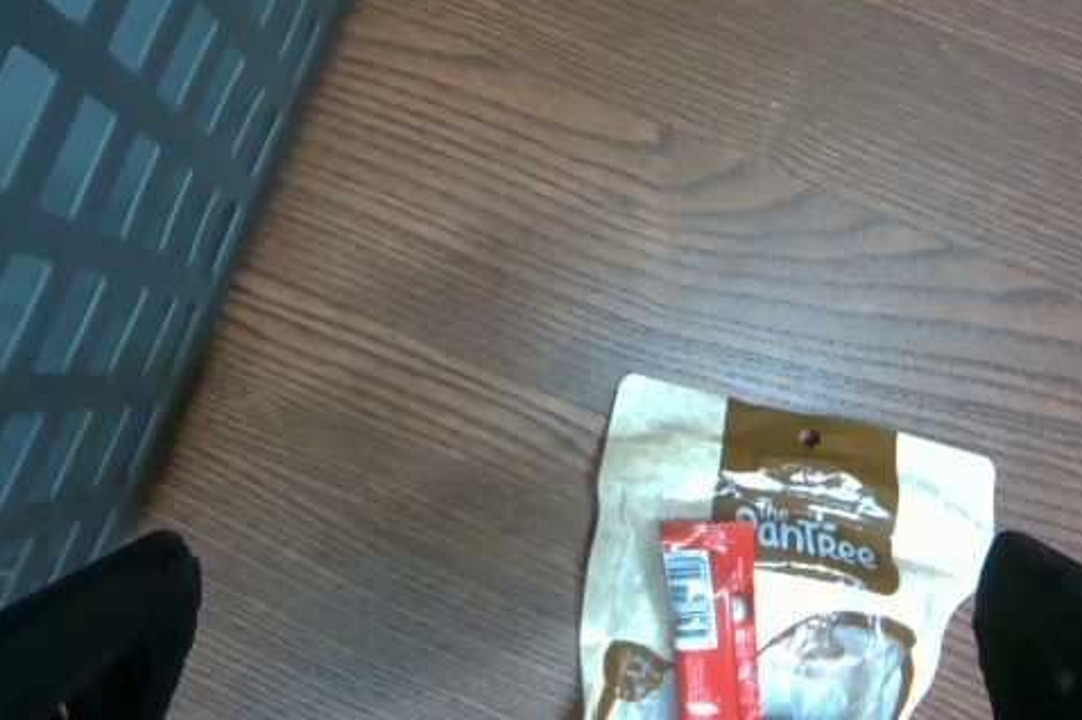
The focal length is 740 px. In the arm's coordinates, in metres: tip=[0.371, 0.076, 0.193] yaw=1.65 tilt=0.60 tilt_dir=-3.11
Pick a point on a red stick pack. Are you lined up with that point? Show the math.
Red stick pack: pixel (705, 546)
Where the gripper would land if lowered straight down: (553, 473)
Gap right in the image ~ 0.053 m
Gap up in the image ~ -0.023 m
Image right, in the arm's axes = (cos(yaw), sin(yaw)) = (cos(1.65), sin(1.65)) = (-0.079, 0.997)
Image up, in the arm's axes = (-sin(yaw), cos(yaw)) = (-0.997, -0.079)
Move = gap right * image right + gap up * image up = 0.053 * (-0.079, 0.997) + (-0.023) * (-0.997, -0.079) = (0.019, 0.055) m
Goal = tip + move = (0.371, 0.076) + (0.019, 0.055) = (0.390, 0.131) m
Distance to move = sqrt(0.019**2 + 0.055**2) = 0.058 m
Lined up (within 0.02 m)? 0.058 >= 0.02, so no
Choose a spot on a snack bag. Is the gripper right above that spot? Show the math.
Snack bag: pixel (868, 503)
Where the gripper would land if lowered straight down: (553, 473)
Gap right in the image ~ 0.119 m
Gap up in the image ~ -0.008 m
Image right, in the arm's axes = (cos(yaw), sin(yaw)) = (cos(1.65), sin(1.65)) = (-0.079, 0.997)
Image up, in the arm's axes = (-sin(yaw), cos(yaw)) = (-0.997, -0.079)
Move = gap right * image right + gap up * image up = 0.119 * (-0.079, 0.997) + (-0.008) * (-0.997, -0.079) = (-0.001, 0.119) m
Goal = tip + move = (0.371, 0.076) + (-0.001, 0.119) = (0.370, 0.195) m
Distance to move = sqrt((-0.001)**2 + 0.119**2) = 0.119 m
Lined up (within 0.02 m)? 0.119 >= 0.02, so no
